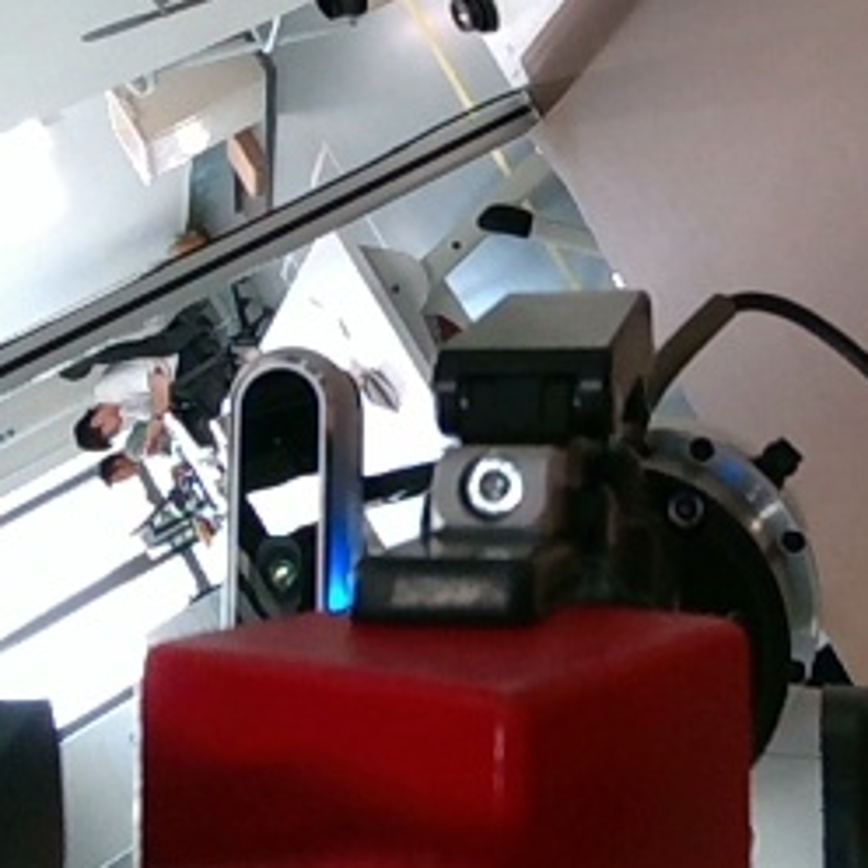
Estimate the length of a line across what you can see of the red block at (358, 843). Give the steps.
Real size ≈ 7.0 cm
Edges: (141, 843), (747, 843)
Size in pixels = 747 − 141 = 606 px
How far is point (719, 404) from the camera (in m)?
1.508
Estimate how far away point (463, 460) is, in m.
0.204
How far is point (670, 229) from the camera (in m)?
1.407
